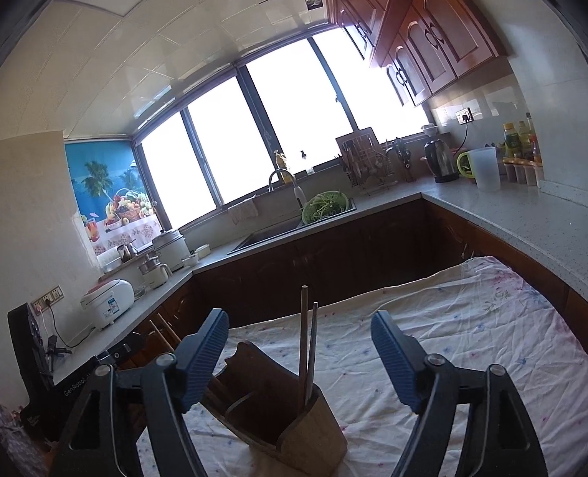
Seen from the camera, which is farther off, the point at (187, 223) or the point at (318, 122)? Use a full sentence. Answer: Of the point at (187, 223) and the point at (318, 122), the one with the larger depth is the point at (187, 223).
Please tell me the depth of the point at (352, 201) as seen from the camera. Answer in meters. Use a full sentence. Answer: From where the picture was taken, the point at (352, 201) is about 1.40 m away.
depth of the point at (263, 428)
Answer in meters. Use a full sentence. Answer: The distance between the lens and the point at (263, 428) is 0.19 m.
